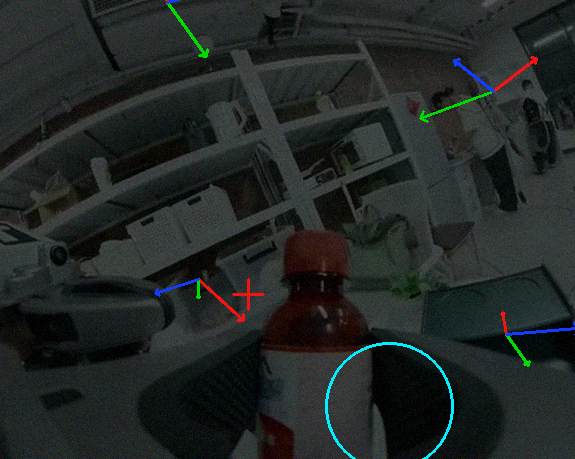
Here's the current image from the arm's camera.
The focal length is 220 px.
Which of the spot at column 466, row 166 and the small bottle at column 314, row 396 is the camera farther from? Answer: Out of the spot at column 466, row 166 and the small bottle at column 314, row 396, the one further from the camera is the spot at column 466, row 166.
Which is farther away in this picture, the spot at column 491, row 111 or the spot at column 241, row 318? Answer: Of the spot at column 491, row 111 and the spot at column 241, row 318, the one farther from the camera is the spot at column 491, row 111.
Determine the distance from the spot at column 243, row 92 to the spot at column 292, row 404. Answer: Between the spot at column 243, row 92 and the spot at column 292, row 404, the distance is 1.65 m.
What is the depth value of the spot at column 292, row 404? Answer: The camera is separated from the spot at column 292, row 404 by 0.09 m.
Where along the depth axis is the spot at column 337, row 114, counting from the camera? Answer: The spot at column 337, row 114 has a depth from the camera of 1.30 m.
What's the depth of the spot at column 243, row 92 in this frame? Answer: From the lens, the spot at column 243, row 92 is about 1.36 m away.
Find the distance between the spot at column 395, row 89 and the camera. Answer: The estimated depth of the spot at column 395, row 89 from the camera is 2.21 m.
